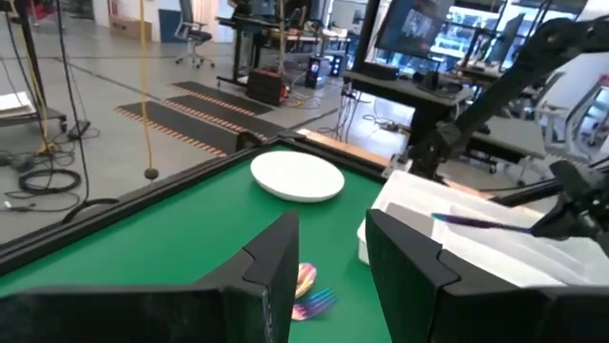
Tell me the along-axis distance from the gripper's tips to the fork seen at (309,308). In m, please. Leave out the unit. 0.209
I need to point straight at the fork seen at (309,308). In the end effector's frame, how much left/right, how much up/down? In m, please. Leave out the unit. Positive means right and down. -0.008, 0.233
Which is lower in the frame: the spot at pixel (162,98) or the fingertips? the fingertips
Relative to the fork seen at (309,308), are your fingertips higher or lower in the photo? higher
